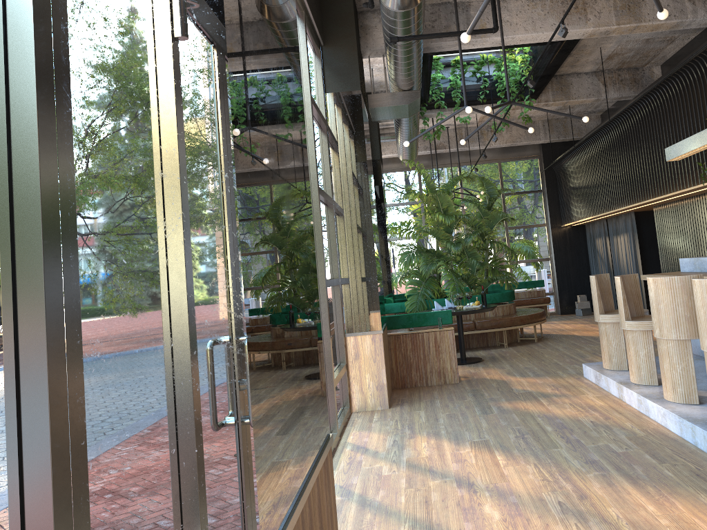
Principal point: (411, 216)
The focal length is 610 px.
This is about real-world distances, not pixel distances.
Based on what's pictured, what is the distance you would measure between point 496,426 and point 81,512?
4.21 metres

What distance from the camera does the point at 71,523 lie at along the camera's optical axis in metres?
1.25

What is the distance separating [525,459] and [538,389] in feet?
7.38

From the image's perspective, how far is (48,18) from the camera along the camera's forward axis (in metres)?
1.34

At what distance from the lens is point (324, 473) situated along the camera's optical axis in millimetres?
2059

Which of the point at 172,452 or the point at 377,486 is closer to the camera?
the point at 172,452

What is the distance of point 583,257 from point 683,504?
11.4 meters

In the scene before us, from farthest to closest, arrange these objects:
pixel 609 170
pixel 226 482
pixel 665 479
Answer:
1. pixel 609 170
2. pixel 665 479
3. pixel 226 482

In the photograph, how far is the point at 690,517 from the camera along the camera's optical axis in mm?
3055

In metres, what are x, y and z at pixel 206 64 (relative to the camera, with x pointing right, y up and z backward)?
(-0.45, 0.33, -1.34)

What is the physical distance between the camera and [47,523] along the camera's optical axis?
119 cm

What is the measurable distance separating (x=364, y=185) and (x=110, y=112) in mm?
4992

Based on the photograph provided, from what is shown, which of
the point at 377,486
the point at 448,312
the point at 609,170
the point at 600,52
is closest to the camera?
the point at 377,486

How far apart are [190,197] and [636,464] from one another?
11.7ft

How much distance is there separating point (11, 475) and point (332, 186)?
205 inches

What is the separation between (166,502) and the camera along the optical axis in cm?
126

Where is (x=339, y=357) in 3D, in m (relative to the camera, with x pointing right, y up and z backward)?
(-0.72, -1.40, -6.08)

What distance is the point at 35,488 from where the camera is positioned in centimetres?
120

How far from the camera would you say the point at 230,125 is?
1.33 metres

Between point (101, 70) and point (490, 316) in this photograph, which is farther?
point (490, 316)

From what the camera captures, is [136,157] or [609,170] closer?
[136,157]

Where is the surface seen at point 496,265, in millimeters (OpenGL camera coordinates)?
(1547, -900, -11178)

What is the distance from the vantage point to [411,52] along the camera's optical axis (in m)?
6.13
